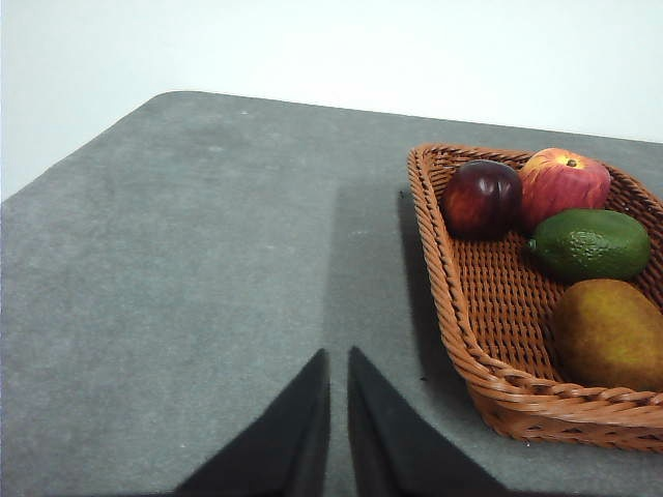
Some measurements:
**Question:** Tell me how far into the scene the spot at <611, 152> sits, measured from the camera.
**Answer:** The spot at <611, 152> is at a depth of 66.0 cm.

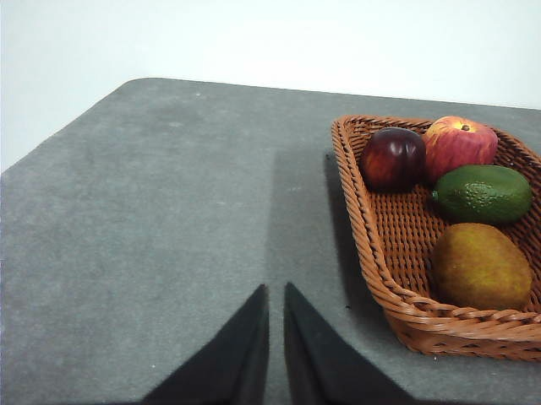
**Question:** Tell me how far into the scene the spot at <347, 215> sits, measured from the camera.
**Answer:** The spot at <347, 215> is at a depth of 37.0 cm.

